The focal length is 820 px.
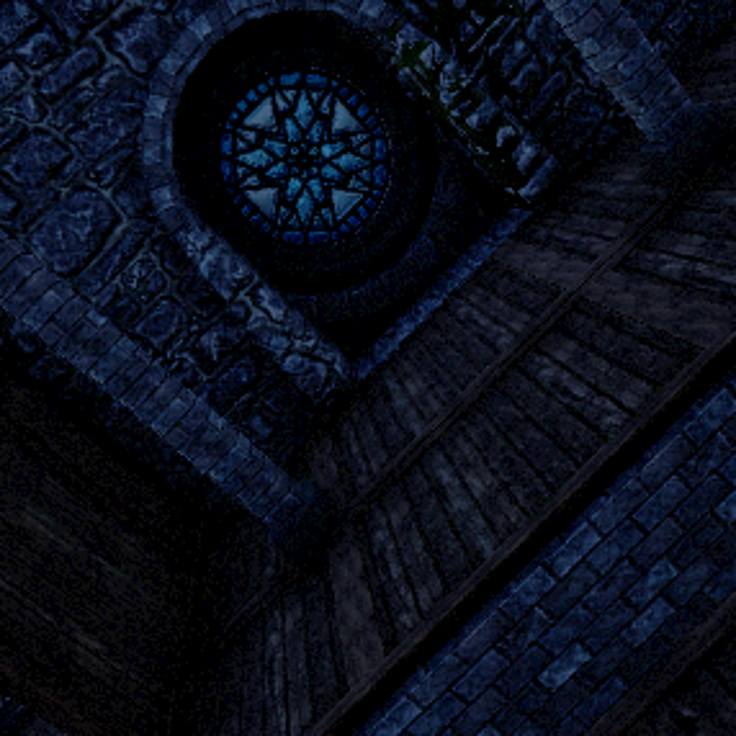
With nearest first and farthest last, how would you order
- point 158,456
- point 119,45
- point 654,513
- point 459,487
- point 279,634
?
point 654,513, point 459,487, point 279,634, point 119,45, point 158,456

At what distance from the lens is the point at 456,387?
7427 mm

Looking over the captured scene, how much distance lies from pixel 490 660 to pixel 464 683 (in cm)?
21

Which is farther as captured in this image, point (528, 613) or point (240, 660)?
point (240, 660)

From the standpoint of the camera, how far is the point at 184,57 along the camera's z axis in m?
8.67

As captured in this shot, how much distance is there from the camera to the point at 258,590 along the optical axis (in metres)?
7.50

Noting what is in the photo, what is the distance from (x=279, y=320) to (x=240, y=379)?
89 cm

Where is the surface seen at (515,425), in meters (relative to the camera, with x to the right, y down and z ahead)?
(1.11, 0.43, 6.00)

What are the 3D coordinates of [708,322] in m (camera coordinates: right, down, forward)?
(2.12, -0.28, 4.94)

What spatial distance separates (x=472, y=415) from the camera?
22.1 ft

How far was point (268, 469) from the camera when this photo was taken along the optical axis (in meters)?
7.03

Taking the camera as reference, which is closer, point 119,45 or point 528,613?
point 528,613

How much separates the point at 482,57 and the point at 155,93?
11.4 ft

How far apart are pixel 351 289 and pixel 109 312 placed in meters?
2.86

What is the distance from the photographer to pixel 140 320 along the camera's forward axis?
9321 mm

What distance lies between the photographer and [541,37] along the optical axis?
9099mm

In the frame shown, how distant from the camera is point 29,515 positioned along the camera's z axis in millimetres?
7006

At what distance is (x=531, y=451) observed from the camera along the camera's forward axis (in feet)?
18.2

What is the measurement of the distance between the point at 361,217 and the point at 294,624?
18.4 feet

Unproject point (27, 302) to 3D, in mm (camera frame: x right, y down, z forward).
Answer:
(-2518, -477, 6440)

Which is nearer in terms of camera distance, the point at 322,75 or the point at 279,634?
the point at 279,634

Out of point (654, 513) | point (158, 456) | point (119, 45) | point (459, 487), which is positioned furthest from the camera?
point (158, 456)

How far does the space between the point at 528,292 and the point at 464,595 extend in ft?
12.3
